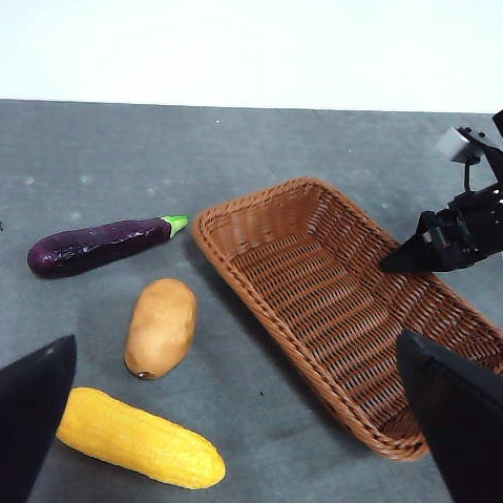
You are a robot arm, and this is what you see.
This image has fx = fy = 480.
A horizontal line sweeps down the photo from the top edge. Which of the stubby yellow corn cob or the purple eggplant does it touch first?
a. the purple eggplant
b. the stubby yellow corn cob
a.

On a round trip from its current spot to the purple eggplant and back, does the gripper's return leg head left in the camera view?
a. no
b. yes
a.

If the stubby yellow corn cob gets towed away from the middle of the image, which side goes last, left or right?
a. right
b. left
a.

